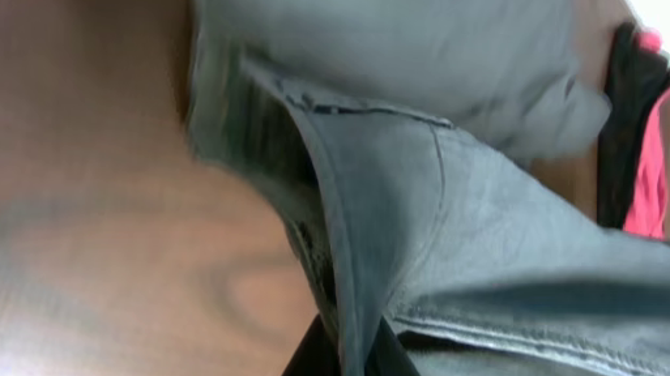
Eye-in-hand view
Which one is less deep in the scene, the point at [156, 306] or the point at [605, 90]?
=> point at [156, 306]
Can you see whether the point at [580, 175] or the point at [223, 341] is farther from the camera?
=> point at [580, 175]
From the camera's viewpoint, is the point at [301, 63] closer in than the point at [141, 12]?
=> no
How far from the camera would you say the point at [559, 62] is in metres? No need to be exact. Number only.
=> 0.49
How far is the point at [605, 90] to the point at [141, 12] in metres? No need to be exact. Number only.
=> 0.66
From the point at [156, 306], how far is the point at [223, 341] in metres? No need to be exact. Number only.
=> 0.05
